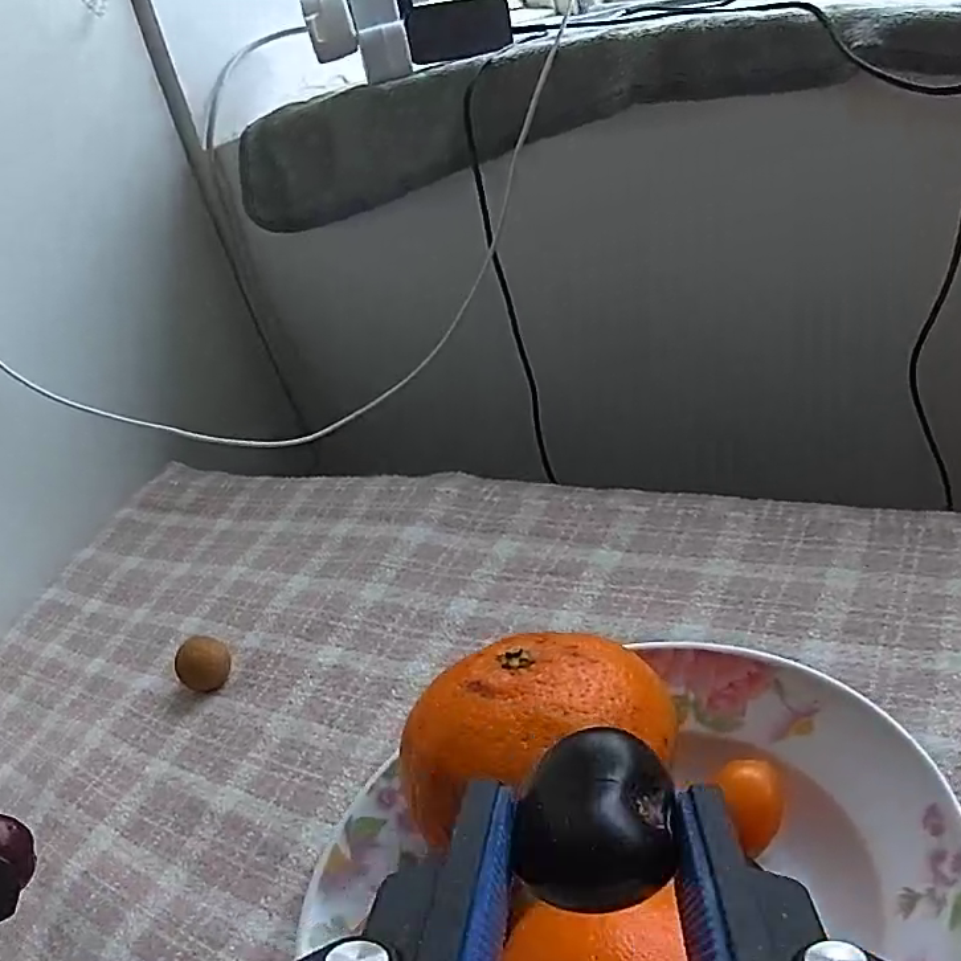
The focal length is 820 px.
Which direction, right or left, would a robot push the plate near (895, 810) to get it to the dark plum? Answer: left
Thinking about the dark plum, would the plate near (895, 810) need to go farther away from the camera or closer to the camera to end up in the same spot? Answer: closer
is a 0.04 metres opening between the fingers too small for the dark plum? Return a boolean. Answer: false
